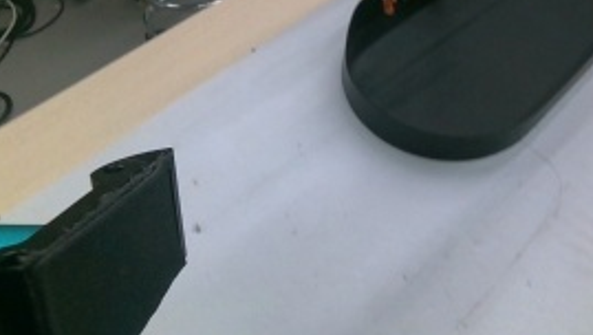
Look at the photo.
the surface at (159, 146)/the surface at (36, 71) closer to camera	The surface at (159, 146).
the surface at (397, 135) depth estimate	31 cm.
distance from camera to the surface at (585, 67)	31 cm.
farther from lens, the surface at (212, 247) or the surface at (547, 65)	The surface at (547, 65).
